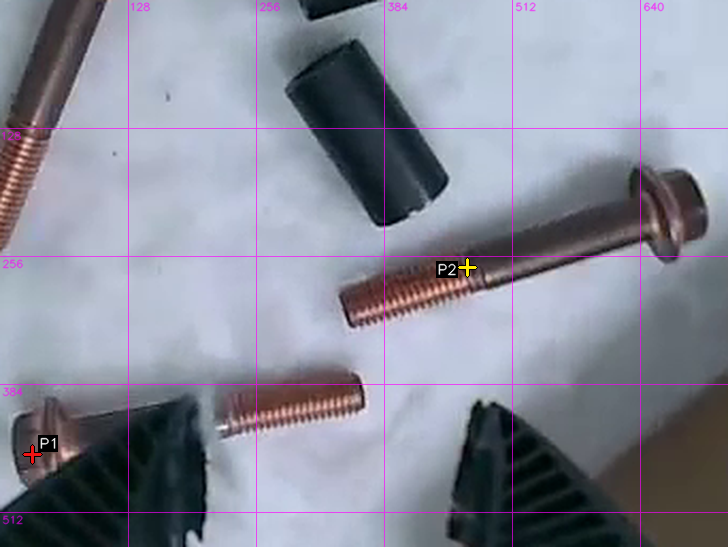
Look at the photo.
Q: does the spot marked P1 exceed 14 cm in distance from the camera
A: yes
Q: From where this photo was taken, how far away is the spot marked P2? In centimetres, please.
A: around 20.5 cm
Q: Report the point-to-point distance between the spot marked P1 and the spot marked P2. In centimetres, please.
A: around 10.0 cm
